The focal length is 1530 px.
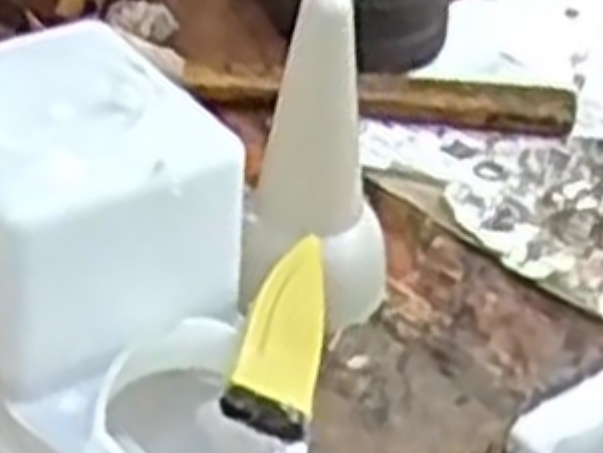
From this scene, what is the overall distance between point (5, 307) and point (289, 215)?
15.2 cm

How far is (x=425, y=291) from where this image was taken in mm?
660

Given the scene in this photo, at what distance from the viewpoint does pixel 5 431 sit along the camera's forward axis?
539mm

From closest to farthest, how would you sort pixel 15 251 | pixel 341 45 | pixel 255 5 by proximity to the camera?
pixel 15 251 → pixel 341 45 → pixel 255 5

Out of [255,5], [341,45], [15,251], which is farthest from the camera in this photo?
[255,5]

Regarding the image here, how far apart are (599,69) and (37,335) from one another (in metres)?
0.396

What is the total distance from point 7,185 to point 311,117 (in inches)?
5.86

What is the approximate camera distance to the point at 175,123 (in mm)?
536

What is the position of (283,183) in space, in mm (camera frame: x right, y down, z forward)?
(-7, -18, 629)

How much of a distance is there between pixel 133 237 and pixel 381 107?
0.265 meters

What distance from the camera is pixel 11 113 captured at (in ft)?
1.753

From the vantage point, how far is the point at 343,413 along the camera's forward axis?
591 mm

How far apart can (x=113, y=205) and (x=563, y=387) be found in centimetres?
21.2

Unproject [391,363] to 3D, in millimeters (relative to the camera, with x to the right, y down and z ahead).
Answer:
(36, 55, 622)

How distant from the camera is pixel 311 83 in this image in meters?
0.602

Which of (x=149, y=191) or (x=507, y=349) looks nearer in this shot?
(x=149, y=191)

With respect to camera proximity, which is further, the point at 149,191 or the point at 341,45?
the point at 341,45

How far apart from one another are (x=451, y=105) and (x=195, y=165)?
9.82 inches

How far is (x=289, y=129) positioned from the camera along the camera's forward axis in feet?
2.024

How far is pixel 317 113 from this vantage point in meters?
0.608

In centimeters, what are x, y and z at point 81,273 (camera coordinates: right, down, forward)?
(-7.4, 1.6, 51.3)

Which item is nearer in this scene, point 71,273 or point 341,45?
point 71,273

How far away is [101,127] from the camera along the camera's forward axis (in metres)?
0.533
